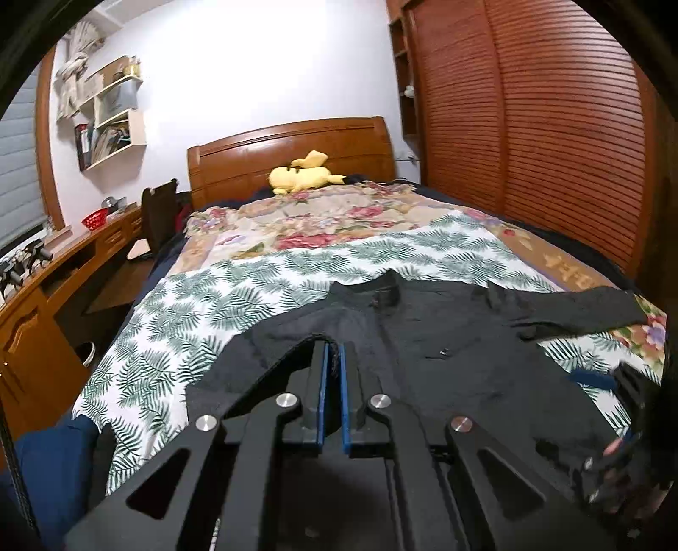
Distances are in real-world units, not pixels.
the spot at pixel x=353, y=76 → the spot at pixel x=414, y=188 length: 1.02 metres
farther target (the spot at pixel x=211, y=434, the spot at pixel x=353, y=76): the spot at pixel x=353, y=76
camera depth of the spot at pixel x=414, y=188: 1.44 metres
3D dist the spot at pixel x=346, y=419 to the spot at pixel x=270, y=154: 1.78 metres
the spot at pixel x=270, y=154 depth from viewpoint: 1.55 metres
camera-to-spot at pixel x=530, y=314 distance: 0.39 metres
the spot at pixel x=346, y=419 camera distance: 0.07 metres
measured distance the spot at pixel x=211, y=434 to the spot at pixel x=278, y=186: 1.58 metres
